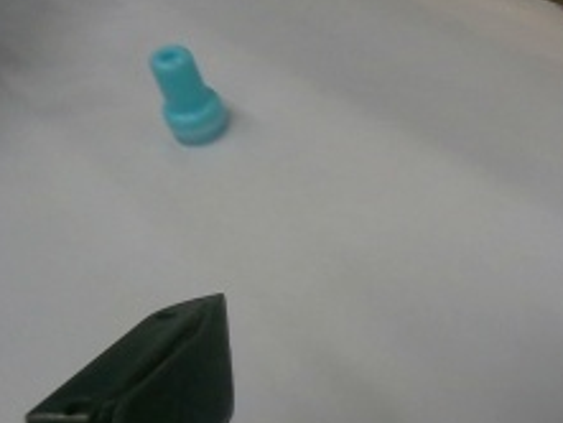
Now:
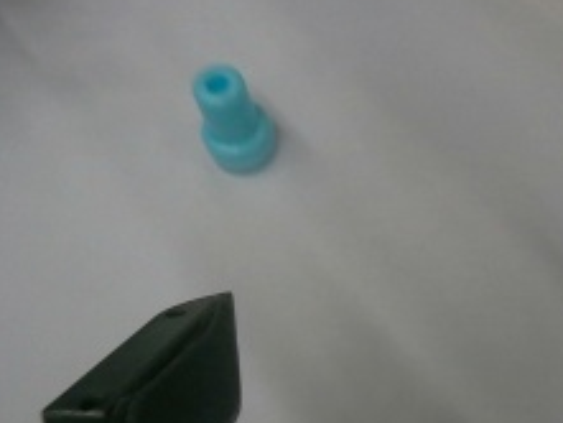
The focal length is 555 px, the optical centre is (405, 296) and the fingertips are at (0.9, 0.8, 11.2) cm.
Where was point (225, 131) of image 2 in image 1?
[180, 102]
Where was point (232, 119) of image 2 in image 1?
[185, 92]
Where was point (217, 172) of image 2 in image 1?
[176, 145]
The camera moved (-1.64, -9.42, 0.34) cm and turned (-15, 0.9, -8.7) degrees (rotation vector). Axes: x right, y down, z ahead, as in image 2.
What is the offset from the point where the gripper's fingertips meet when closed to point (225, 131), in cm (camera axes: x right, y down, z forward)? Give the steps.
Match in image 1: (180, 102)
Lens distortion: small
With the camera's turn undone = (180, 102) rotated by (15, -0.9, 8.7) degrees = (184, -124)
Disparity in y = -124 - 131 = -255 px
Pixels from centre = -124 - 296 = -420 px
Depth = (focal length × move down - pixels from centre × move ahead) / disparity = (555 × (-9.42) - (-420) × 0.34) / (-255) = (-5228.1 - (-142.8)) / (-255) = -5085.3 / (-255) = 19.9 cm
Right of the camera = (x - centre x) × depth / focal length = (225 - 405) × 19.9 / 555 = -6.5 cm
Down from the camera = (y - centre y) × depth / focal length = (131 - 296) × 19.9 / 555 = -5.9 cm
From the fingertips = (right, down, depth) - fingertips = (-6.5, -5.9, 19.9) - (0.9, 0.8, 11.2) = (-7.4, -6.7, 8.7) cm
Between the fingers? no
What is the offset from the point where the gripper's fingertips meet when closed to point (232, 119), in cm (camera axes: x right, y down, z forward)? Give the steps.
Match in image 1: (185, 92)
Lens distortion: small
With the camera's turn undone = (185, 92) rotated by (15, -0.9, 8.7) degrees = (190, -137)
Disparity in y = -137 - 119 = -256 px
Pixels from centre = -137 - 296 = -433 px
Depth = (focal length × move down - pixels from centre × move ahead) / disparity = (555 × (-9.42) - (-433) × 0.34) / (-256) = (-5228.1 - (-147.22)) / (-256) = -5080.88 / (-256) = 19.8 cm
Right of the camera = (x - centre x) × depth / focal length = (232 - 405) × 19.8 / 555 = -6.2 cm
Down from the camera = (y - centre y) × depth / focal length = (119 - 296) × 19.8 / 555 = -6.3 cm
From the fingertips = (right, down, depth) - fingertips = (-6.2, -6.3, 19.8) - (0.9, 0.8, 11.2) = (-7.1, -7.1, 8.6) cm
Between the fingers? no
